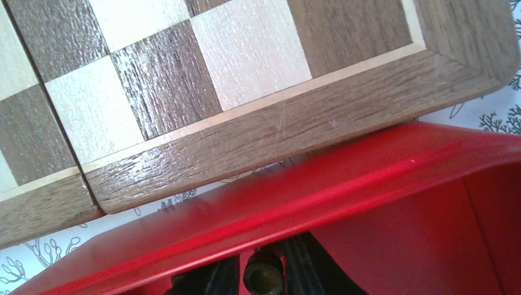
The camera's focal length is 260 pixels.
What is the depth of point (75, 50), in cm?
8.8
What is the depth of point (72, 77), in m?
0.09
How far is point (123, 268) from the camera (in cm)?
7.0
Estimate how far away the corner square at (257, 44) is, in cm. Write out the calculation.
Physical size: about 2.9 cm
Endpoints: (206, 63), (296, 30)
Size in pixels = sqrt((296 - 206)^2 + (63 - 30)^2) = 96 px
Distance = focal length * physical size / size in pixels = 260 * 2.9 / 96 = 7.9 cm
